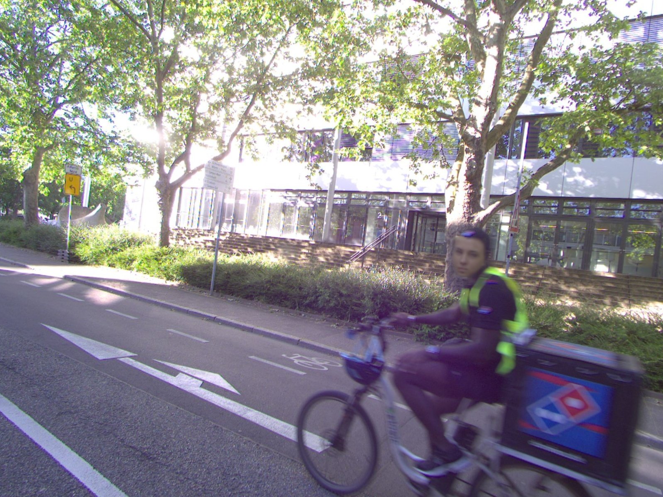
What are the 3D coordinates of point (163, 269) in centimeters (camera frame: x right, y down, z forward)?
(-527, 65, 1285)

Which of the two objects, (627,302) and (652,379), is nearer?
(652,379)

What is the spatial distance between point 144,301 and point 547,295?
31.7 ft

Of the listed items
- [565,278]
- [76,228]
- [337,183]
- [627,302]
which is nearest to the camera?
[627,302]

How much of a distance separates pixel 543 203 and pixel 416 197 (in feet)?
24.8

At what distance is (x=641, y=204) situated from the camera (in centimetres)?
2057

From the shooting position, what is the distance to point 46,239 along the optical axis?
1698 cm

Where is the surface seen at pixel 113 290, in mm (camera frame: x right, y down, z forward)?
(-5675, 1059, 10643)

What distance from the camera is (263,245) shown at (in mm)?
21078

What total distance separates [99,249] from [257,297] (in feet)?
24.7

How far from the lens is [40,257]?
1618cm

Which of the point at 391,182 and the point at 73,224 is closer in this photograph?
the point at 73,224

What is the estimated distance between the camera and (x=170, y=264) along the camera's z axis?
13034 mm

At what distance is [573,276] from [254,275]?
431 inches

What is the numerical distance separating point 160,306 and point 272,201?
1883 cm

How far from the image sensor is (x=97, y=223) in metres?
18.3

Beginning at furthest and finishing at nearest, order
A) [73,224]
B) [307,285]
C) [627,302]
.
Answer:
[73,224], [627,302], [307,285]

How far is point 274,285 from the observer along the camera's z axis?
1078 cm

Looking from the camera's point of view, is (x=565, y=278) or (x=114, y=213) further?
(x=114, y=213)

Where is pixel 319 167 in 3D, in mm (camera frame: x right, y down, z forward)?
(-374, -2504, 13167)

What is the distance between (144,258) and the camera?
43.8 feet

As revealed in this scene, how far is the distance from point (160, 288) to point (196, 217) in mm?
18588

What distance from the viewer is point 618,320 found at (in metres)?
7.79
